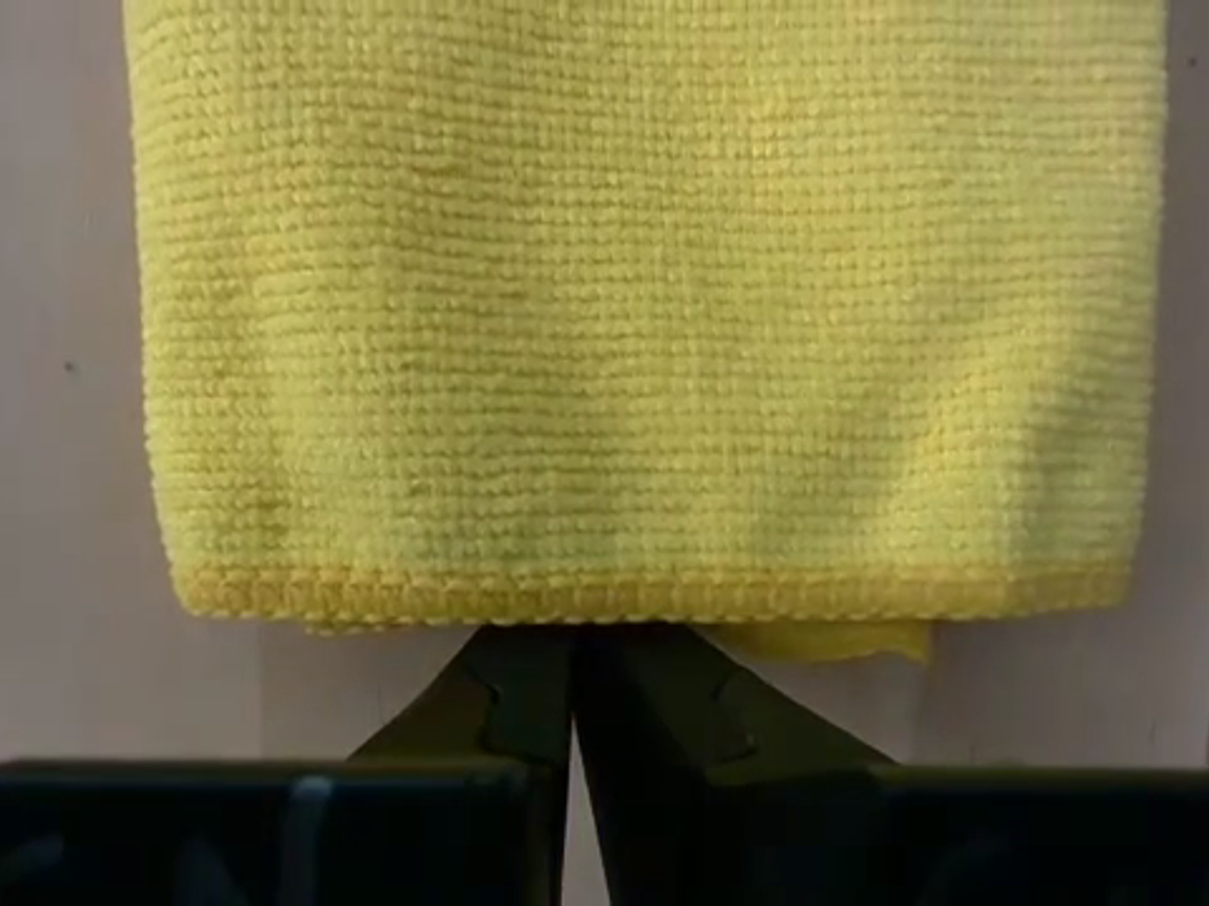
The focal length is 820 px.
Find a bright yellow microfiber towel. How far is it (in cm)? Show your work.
Pixel: (646, 280)
Endpoints: (144, 328), (1149, 328)
Apparent size = 1149 − 144 = 1005 px
Physical size ≈ 10.5 cm
Distance = focal length × physical size ÷ apparent size = 820 × 10.5 ÷ 1005 = 8.6 cm
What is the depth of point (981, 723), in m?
0.105
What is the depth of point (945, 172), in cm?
8.5
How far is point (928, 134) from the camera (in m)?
0.085
